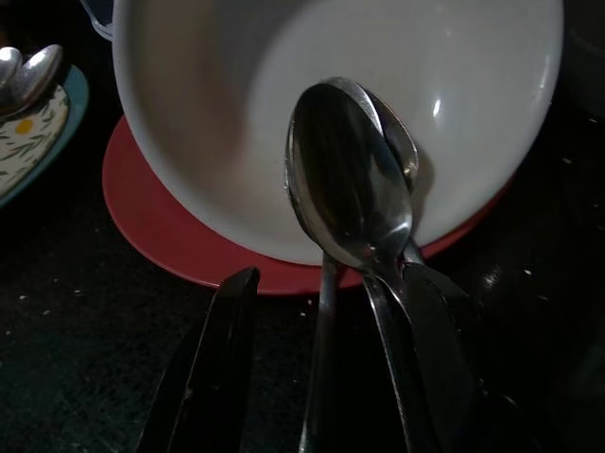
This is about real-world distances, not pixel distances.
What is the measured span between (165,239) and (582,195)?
0.603 feet

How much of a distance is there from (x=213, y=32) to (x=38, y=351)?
0.157m

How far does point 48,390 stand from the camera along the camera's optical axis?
159 millimetres

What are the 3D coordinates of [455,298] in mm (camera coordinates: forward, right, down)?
(83, 34, 17)

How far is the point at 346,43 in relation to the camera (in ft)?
0.534

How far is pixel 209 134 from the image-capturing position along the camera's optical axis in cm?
15.2

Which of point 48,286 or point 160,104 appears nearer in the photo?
point 160,104

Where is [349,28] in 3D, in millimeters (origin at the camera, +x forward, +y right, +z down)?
(161, 22, -81)

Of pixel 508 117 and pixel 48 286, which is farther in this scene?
pixel 48 286

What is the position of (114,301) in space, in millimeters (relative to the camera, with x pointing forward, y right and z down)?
(179, -85, 38)

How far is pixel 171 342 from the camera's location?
0.531ft

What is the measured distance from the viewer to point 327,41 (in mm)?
164

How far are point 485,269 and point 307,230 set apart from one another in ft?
0.257

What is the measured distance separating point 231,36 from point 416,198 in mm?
98

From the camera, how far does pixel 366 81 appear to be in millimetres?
163

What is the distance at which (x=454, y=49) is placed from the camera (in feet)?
0.485

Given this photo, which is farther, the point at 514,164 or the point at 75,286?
the point at 75,286

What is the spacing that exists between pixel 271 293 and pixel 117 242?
10.2 centimetres

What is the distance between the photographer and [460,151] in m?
0.146

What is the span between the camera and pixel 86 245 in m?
0.199

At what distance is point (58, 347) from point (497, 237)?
0.198 m
